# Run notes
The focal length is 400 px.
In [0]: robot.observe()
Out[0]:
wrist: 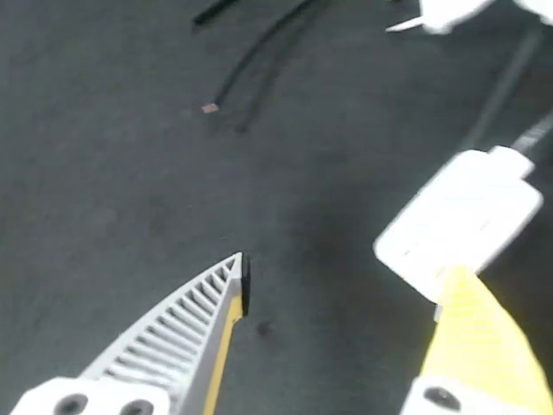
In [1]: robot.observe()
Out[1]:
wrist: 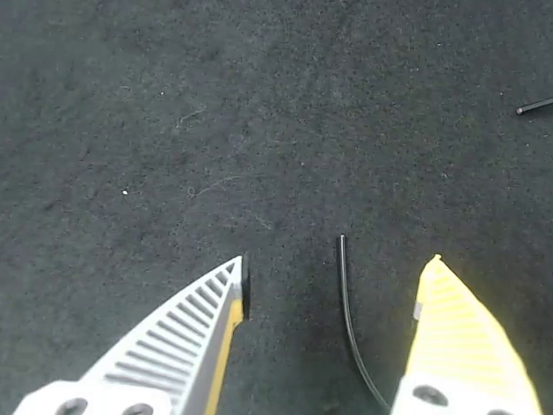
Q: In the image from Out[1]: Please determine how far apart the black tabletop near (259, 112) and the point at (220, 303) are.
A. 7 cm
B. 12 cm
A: B
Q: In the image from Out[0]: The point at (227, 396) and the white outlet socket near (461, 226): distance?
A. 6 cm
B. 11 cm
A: B
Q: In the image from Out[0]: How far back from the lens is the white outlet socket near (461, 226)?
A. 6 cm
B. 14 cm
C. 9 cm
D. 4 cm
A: B
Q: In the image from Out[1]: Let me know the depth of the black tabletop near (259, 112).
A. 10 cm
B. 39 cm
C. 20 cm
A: C
